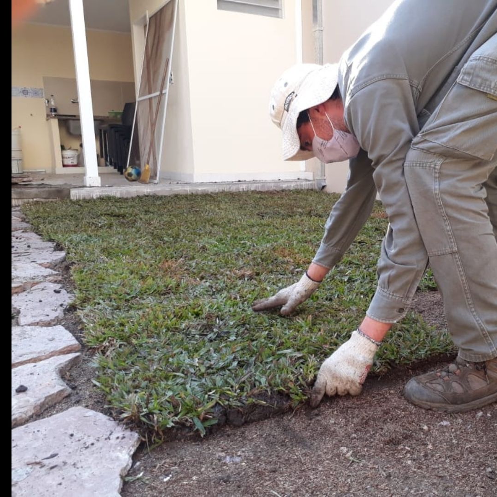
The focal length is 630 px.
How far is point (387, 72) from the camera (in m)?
1.232
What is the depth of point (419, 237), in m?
1.290
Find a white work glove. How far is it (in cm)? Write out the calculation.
Position in the image: (344, 369)
Opposite edges: (311, 405), (370, 339)
Size in pixels = √((370 − 311)² + (405 − 339)²) = 89 px
Actual size ≈ 19.0 cm
Depth = focal length × actual size / size in pixels = 630 × 19.0 / 89 = 134.5 cm
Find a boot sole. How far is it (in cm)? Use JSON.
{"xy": [490, 399], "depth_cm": 134.5}
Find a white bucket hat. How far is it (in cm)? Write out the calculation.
Position in the image: (298, 101)
Opposite edges: (282, 159), (314, 64)
Size in pixels = √((314 − 282)² + (159 − 64)²) = 100 px
Actual size ≈ 23.1 cm
Depth = focal length × actual size / size in pixels = 630 × 23.1 / 100 = 145.5 cm
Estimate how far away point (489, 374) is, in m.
1.347
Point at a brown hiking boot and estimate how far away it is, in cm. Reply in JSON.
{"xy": [476, 382], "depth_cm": 134.2}
